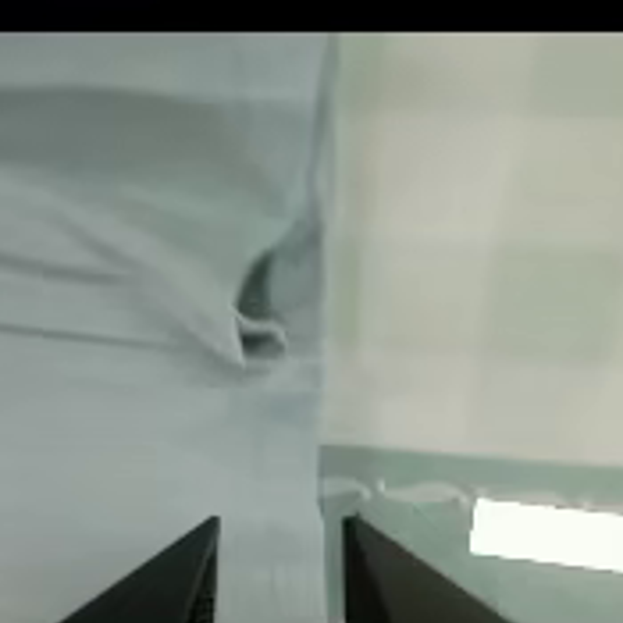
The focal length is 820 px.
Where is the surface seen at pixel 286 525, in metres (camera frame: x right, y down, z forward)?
(-0.010, 0.084, 0.316)

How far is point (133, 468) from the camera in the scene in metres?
0.31

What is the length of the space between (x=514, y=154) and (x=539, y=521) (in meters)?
0.14

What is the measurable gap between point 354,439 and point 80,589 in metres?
0.15

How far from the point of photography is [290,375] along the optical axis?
28.7 cm

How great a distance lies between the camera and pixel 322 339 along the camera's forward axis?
28.0cm

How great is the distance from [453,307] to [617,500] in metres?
0.10

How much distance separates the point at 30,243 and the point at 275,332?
90 millimetres

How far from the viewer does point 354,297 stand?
0.27 metres

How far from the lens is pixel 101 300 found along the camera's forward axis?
28.4 centimetres

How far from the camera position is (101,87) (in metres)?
0.26

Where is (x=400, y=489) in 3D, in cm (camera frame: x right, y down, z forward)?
(3.3, 6.6, 30.2)

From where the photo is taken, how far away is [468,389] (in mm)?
280

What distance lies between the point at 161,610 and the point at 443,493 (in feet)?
0.60

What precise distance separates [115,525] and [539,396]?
0.576ft

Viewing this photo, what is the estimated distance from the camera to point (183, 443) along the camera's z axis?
306mm

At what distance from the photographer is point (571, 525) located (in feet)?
0.99

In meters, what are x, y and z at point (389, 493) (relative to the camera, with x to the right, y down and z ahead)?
(0.029, 0.068, 0.303)
